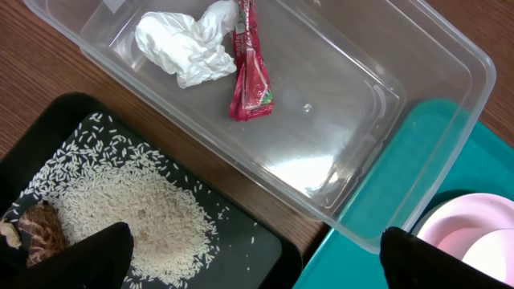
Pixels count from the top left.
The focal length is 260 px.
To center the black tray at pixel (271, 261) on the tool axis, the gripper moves 2 cm right and 16 cm down.
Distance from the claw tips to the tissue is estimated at 19 cm.
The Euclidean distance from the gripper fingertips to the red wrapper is 18 cm.
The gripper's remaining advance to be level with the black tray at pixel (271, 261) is 12 cm.
